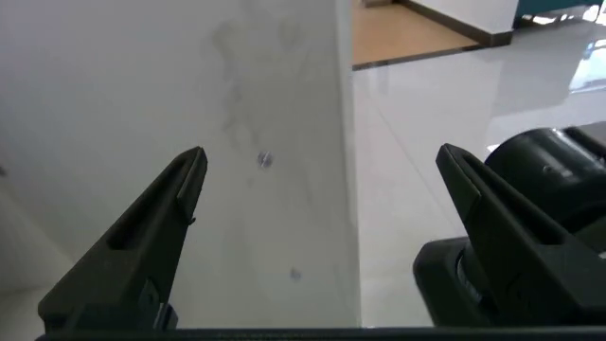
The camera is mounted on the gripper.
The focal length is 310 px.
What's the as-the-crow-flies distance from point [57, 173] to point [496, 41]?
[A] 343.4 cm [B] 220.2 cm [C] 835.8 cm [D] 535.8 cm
[B]
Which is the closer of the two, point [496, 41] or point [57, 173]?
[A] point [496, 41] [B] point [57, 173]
[B]
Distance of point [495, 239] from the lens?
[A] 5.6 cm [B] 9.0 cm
[B]
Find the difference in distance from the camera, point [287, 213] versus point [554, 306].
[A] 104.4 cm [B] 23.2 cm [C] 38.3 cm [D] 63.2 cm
[C]
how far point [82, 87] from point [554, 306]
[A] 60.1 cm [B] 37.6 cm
[B]
